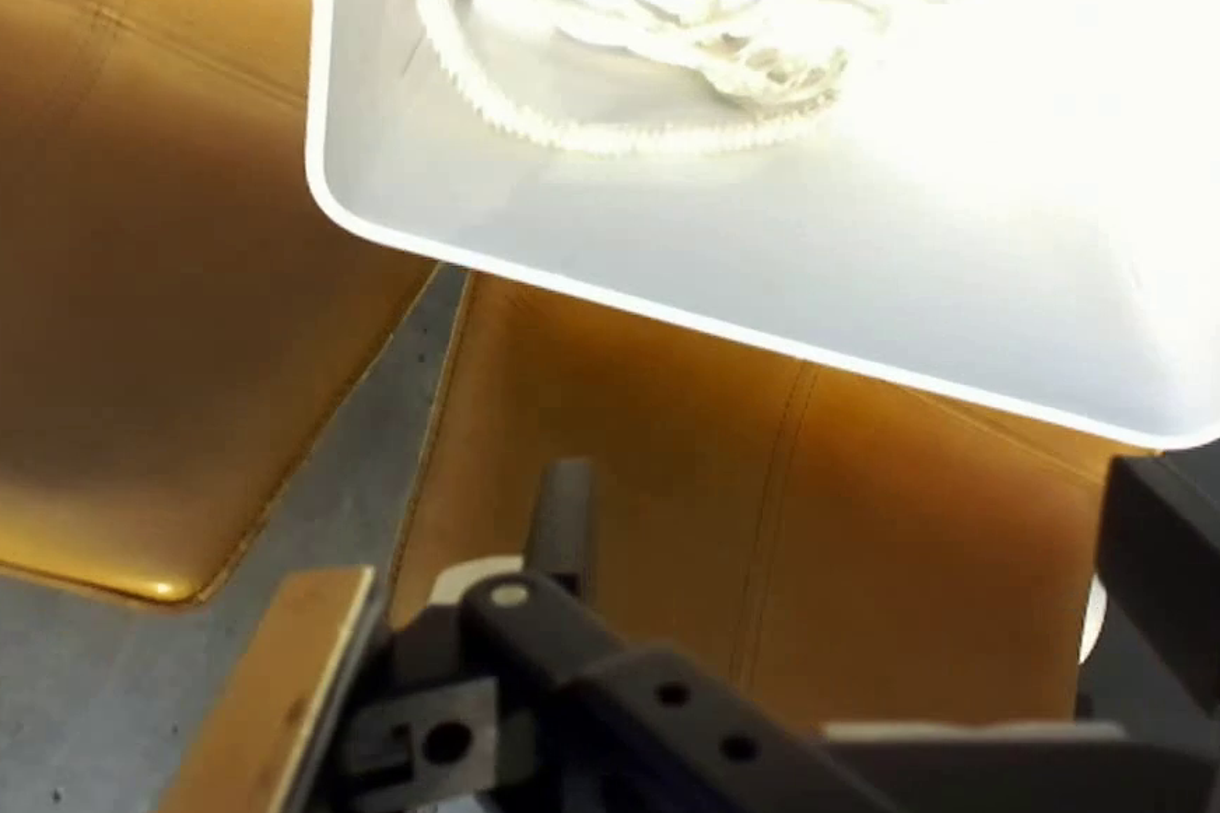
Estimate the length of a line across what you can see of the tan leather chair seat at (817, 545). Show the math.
Real size ≈ 36.7 cm
Opposite edges: (428, 444), (1083, 615)
Size in the image = √((1083 - 428)² + (615 - 444)²) = 677 px
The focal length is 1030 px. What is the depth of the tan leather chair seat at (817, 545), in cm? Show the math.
Depth = focal length · real size / size in the image = 1030 · 36.7 / 677 = 55.8 cm
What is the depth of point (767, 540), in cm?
53.6
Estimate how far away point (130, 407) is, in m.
0.427
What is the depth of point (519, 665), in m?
0.104
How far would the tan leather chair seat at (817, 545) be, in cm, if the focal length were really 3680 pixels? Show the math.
Depth = focal length · real size / size in the image = 3680 · 36.7 / 677 = 199.5 cm
